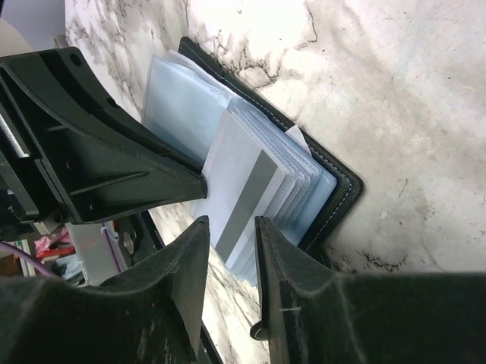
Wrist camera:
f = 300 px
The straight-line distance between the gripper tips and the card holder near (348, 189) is 2.2 inches.
